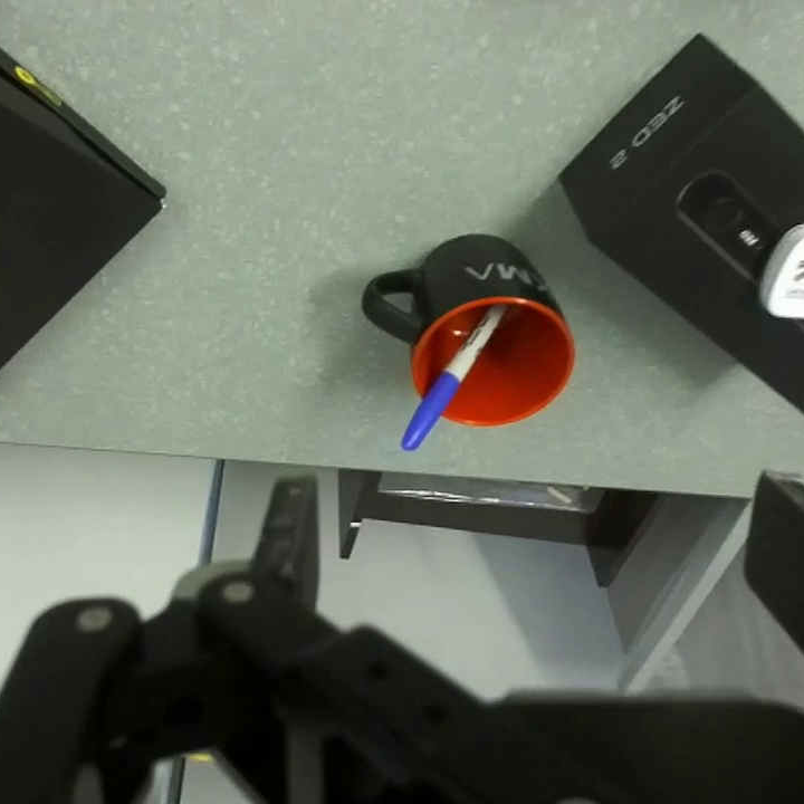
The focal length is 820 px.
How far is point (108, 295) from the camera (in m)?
0.51
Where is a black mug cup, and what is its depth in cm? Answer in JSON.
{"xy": [475, 275], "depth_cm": 43.6}
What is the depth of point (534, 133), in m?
0.45
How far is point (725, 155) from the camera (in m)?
0.38
